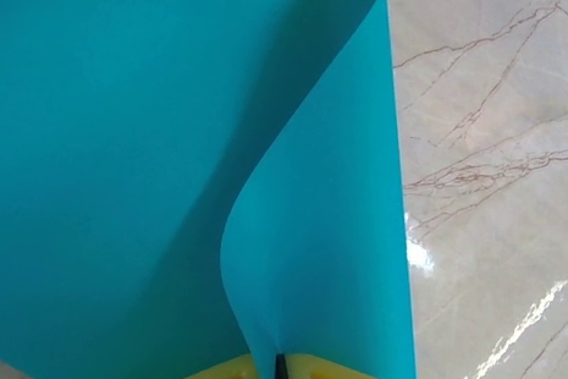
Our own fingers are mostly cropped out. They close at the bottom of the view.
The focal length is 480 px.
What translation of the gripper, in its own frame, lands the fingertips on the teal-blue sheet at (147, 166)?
left by 0.9 inches / up by 1.6 inches / forward by 0.4 inches
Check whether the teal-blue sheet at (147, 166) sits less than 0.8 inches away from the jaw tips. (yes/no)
no
